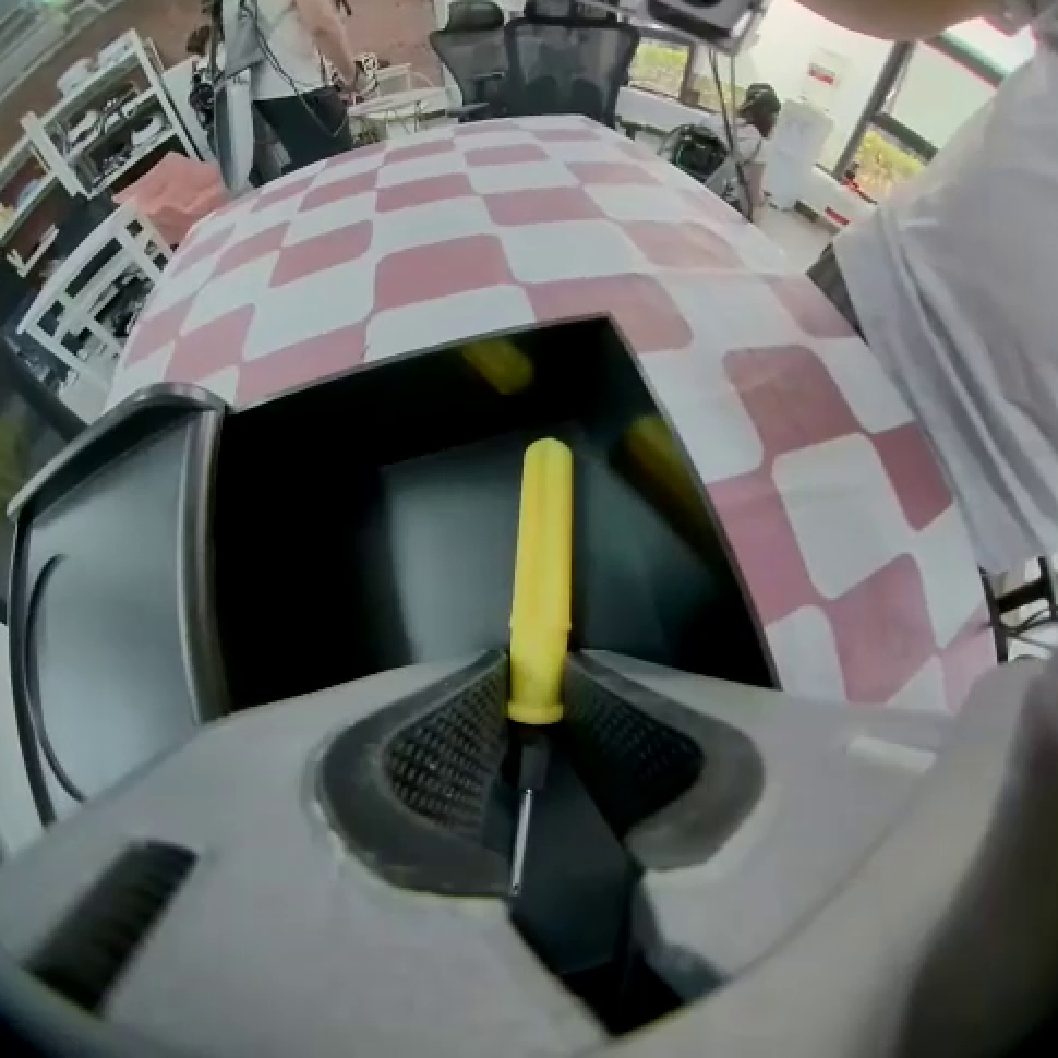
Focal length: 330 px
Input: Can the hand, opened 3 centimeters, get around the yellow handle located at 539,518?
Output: yes
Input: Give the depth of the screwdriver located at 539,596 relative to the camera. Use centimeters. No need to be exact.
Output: 10
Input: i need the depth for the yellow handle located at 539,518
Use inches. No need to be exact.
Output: 4
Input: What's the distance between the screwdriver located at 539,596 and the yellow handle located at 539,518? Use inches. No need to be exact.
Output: 1
